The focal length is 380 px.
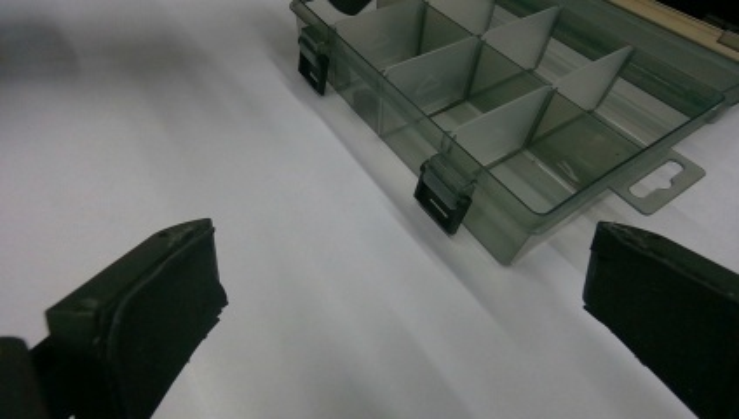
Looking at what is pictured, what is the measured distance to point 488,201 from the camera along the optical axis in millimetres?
149

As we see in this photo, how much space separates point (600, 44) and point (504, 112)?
0.094 m

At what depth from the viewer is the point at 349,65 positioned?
197mm

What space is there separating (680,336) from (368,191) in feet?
0.452

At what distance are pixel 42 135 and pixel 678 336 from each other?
27.7 centimetres

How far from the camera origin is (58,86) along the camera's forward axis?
0.750 ft

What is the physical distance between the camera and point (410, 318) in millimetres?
152

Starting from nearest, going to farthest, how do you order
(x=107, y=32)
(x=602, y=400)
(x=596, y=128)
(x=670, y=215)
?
(x=602, y=400) → (x=596, y=128) → (x=670, y=215) → (x=107, y=32)

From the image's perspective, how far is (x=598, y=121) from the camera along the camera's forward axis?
0.534 feet

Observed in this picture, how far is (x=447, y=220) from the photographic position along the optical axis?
16.8 cm

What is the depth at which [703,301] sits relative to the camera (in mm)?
63

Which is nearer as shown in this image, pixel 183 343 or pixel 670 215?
pixel 183 343

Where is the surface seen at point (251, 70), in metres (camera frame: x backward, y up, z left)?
(-0.244, 0.089, 0.076)

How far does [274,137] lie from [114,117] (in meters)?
0.094

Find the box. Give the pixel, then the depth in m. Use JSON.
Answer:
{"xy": [488, 96], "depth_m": 0.213}

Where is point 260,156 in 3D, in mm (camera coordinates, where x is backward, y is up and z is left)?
(-200, 28, 57)

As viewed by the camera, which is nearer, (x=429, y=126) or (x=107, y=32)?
(x=429, y=126)

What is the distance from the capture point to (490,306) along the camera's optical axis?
0.156 meters
